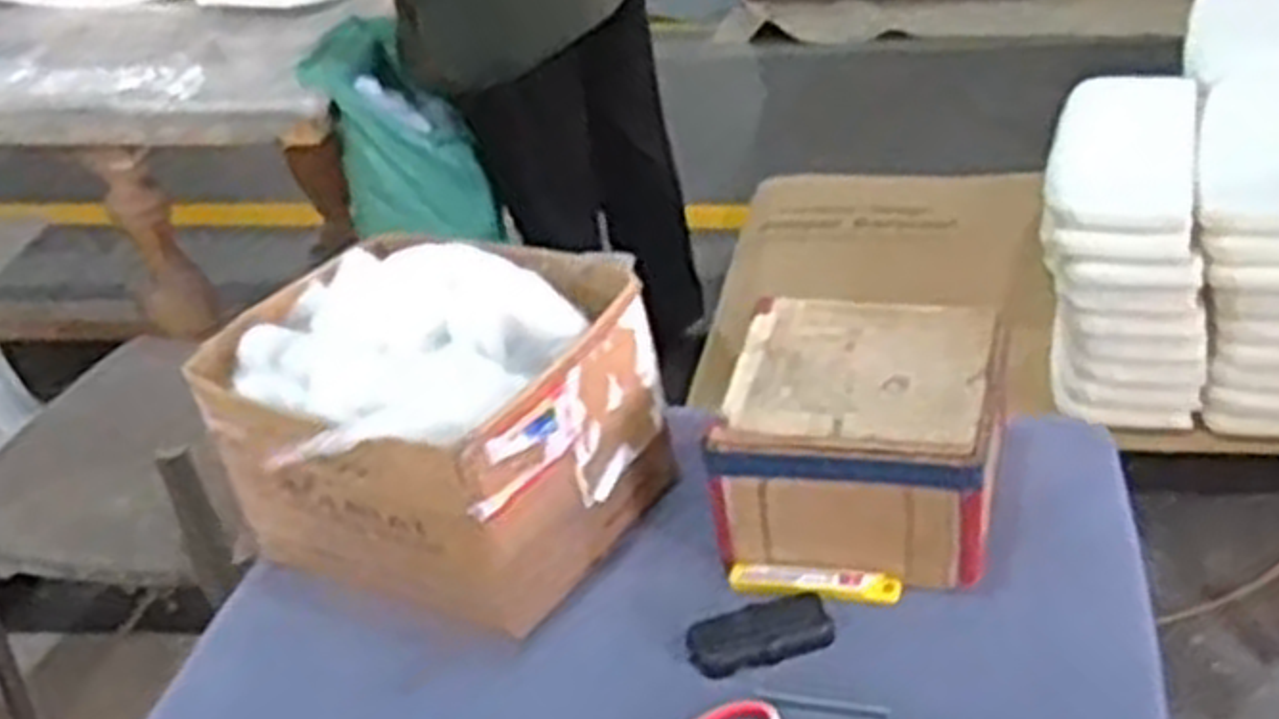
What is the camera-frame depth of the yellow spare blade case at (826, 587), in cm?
110.8
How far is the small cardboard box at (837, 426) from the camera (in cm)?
116.0
